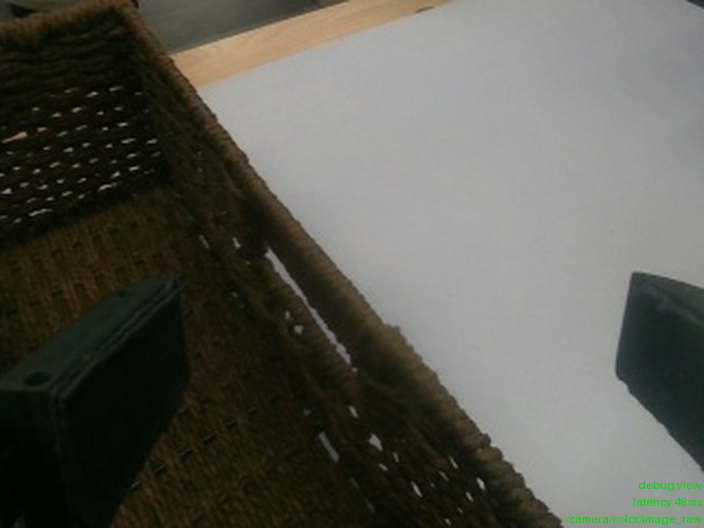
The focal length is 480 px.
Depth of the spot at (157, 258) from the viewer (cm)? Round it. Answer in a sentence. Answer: Measured from the camera, the spot at (157, 258) is 29 cm away.
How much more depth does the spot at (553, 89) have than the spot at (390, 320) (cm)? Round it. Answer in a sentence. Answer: The camera's distance to the spot at (553, 89) is greater than its distance to the spot at (390, 320) by 15 cm.
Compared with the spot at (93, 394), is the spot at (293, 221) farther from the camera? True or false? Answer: true
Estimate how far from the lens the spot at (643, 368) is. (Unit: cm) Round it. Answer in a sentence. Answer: From the viewpoint of this photo, the spot at (643, 368) is 9 cm away.
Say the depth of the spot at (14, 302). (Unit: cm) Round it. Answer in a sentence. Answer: Measured from the camera, the spot at (14, 302) is 27 cm away.
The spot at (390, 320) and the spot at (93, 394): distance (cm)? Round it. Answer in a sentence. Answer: Measured point to point, the spot at (390, 320) and the spot at (93, 394) are 22 cm apart.
